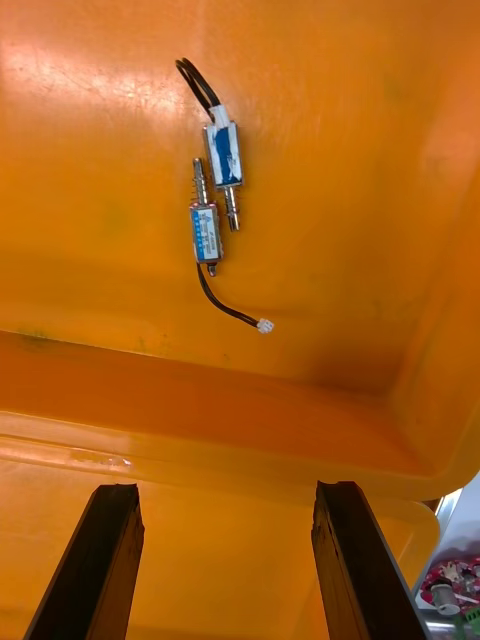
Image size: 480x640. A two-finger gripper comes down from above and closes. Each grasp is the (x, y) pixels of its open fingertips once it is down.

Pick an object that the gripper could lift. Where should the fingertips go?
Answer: [[196, 170], [257, 151]]

